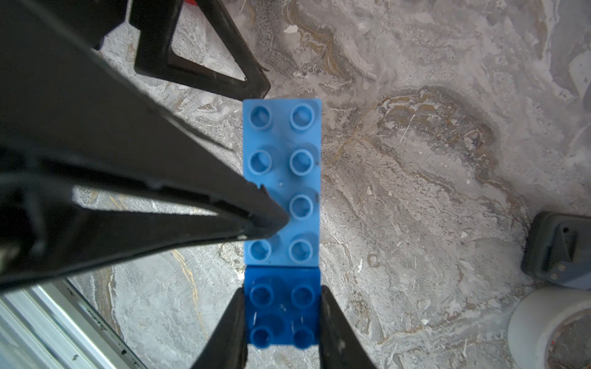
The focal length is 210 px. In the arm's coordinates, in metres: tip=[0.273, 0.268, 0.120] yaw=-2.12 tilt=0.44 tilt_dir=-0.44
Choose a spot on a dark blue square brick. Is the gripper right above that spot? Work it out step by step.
Dark blue square brick: pixel (280, 314)
Going straight down, the gripper lands at: (285, 299)
Error right in the image: about -0.001 m
Error up in the image: about 0.001 m
Image right, in the arm's axes = (cos(yaw), sin(yaw)) = (cos(-2.12), sin(-2.12)) = (-0.522, -0.853)
Image up, in the arm's axes = (-sin(yaw), cos(yaw)) = (0.853, -0.522)
Move = error right * image right + error up * image up = -0.001 * (-0.522, -0.853) + 0.001 * (0.853, -0.522) = (0.001, 0.000) m
Target = tip + move = (0.273, 0.268) + (0.001, 0.000) = (0.274, 0.268) m
Distance to move = sqrt(0.001^2 + 0.000^2) = 0.001 m
Lined up (within 0.02 m)? 0.001 < 0.02, so yes
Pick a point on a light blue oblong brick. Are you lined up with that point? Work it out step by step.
Light blue oblong brick: pixel (302, 118)
Going straight down, the gripper lands at: (285, 299)
Error right in the image: about 0.007 m
Error up in the image: about 0.076 m
Image right, in the arm's axes = (cos(yaw), sin(yaw)) = (cos(-2.12), sin(-2.12)) = (-0.522, -0.853)
Image up, in the arm's axes = (-sin(yaw), cos(yaw)) = (0.853, -0.522)
Move = error right * image right + error up * image up = 0.007 * (-0.522, -0.853) + 0.076 * (0.853, -0.522) = (0.061, -0.046) m
Target = tip + move = (0.273, 0.268) + (0.061, -0.046) = (0.334, 0.222) m
Distance to move = sqrt(0.061^2 + (-0.046)^2) = 0.076 m
Lined up (within 0.02 m)? 0.076 >= 0.02, so no
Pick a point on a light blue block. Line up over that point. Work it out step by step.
Light blue block: pixel (303, 143)
Going straight down, the gripper lands at: (285, 299)
Error right in the image: about 0.008 m
Error up in the image: about 0.066 m
Image right, in the arm's axes = (cos(yaw), sin(yaw)) = (cos(-2.12), sin(-2.12)) = (-0.522, -0.853)
Image up, in the arm's axes = (-sin(yaw), cos(yaw)) = (0.853, -0.522)
Move = error right * image right + error up * image up = 0.008 * (-0.522, -0.853) + 0.066 * (0.853, -0.522) = (0.052, -0.041) m
Target = tip + move = (0.273, 0.268) + (0.052, -0.041) = (0.325, 0.227) m
Distance to move = sqrt(0.052^2 + (-0.041)^2) = 0.066 m
Already lined up (within 0.02 m)? 0.066 >= 0.02, so no
